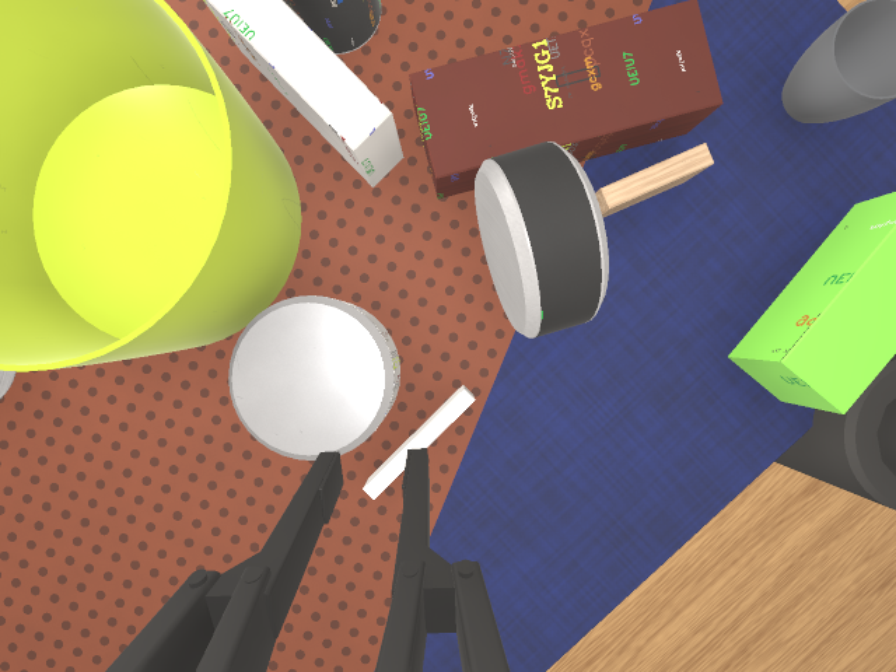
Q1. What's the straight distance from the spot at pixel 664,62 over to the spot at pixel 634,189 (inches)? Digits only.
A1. 2.5

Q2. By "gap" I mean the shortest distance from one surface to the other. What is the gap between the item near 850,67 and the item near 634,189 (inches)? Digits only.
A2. 2.5

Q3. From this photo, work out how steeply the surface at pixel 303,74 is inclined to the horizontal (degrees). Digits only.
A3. 0

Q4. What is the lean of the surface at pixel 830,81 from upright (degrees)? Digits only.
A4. 1

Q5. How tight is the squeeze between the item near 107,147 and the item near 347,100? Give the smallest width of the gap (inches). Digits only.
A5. 0.7

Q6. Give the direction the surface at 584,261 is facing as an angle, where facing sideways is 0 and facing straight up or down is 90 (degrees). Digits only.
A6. 67

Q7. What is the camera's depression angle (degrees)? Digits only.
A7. 89

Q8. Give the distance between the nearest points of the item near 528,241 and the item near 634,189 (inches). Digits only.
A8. 1.2

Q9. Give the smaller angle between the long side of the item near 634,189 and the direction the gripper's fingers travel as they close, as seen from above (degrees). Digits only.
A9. 21

